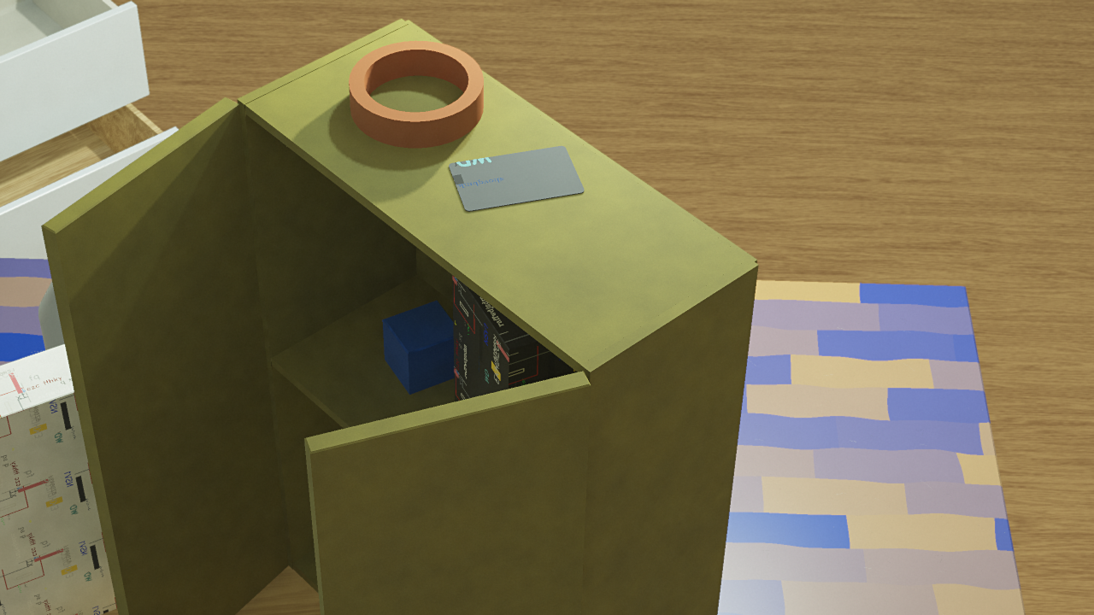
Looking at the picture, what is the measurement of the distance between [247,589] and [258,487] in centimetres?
11.4

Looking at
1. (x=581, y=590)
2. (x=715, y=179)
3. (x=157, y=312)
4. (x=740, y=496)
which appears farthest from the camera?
(x=715, y=179)

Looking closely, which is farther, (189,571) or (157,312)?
(189,571)

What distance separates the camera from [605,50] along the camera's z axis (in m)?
3.865

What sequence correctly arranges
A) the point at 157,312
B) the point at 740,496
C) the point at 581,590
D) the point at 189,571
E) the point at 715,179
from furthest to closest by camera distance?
the point at 715,179, the point at 740,496, the point at 189,571, the point at 157,312, the point at 581,590

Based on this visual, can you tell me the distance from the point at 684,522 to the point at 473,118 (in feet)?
1.094

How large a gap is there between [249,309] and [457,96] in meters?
0.260

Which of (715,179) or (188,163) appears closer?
(188,163)

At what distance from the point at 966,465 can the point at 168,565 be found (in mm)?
771

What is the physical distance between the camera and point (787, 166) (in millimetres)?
3620

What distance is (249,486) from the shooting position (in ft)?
5.737

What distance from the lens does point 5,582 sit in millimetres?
1736

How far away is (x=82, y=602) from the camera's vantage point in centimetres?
180.0

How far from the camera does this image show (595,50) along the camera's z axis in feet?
12.677

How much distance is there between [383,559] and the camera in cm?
134.2

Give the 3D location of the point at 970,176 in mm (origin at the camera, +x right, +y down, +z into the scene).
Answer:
(744, -230, 3610)

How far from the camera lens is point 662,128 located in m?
3.694

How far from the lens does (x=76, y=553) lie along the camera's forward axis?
175.8 cm

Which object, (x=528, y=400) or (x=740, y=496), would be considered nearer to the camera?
(x=528, y=400)

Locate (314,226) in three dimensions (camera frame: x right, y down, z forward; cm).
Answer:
(-18.4, -6.4, 163.2)

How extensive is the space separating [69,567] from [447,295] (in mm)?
402

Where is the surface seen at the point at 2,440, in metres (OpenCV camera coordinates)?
(-0.433, 0.106, 1.634)

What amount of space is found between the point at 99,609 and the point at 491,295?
0.643 metres
